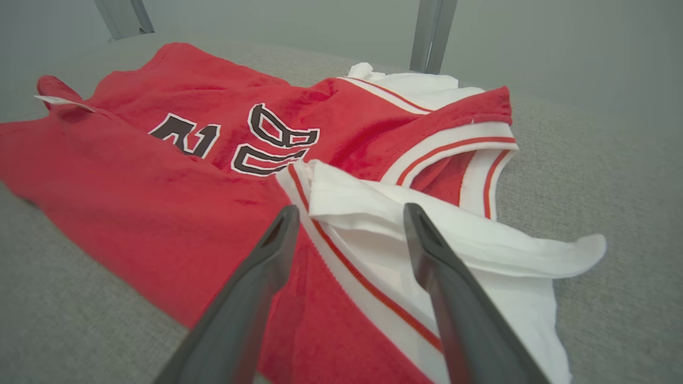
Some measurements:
Operator: Now find how far the spot at (526, 322) is from the spot at (119, 202). Report lengths in centimeters.
Robot: ~23.1cm
Operator: Would the spot at (119, 202) be farther from the viewpoint than the spot at (493, 77)?
Robot: no
Operator: What's the spatial distance between the spot at (388, 121) and the spot at (609, 30)? Report lengths in centimeters.
Robot: ~55.1cm
Operator: Which is nearer to us in this shot, the spot at (526, 322) or the spot at (388, 121)?
Robot: the spot at (526, 322)
Operator: Which sits closer to the camera, the spot at (437, 188) or the spot at (609, 30), in this frame?
Robot: the spot at (437, 188)
